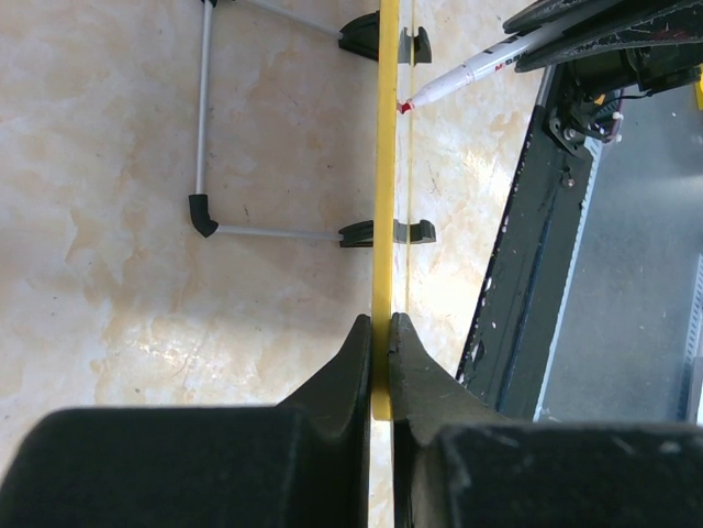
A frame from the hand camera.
Q: Is the point at (662, 375) nearer to the point the photo was taken from than the point at (603, 188)? (yes/no)
A: No.
Q: How do the point at (680, 410) and the point at (437, 168) compare, which is closer to the camera?
A: The point at (437, 168).
Q: Can you tell how far the point at (661, 86) is from the camera? Report lengths in centimeters.
A: 44.5 cm.
Q: Looking at this photo, what's the depth of the point at (575, 246)? Report lengths in centimeters.
A: 52.4 cm.
Q: So how far away from us is the point at (232, 143) in this picture? Report lengths in centimeters.
A: 30.4 cm.
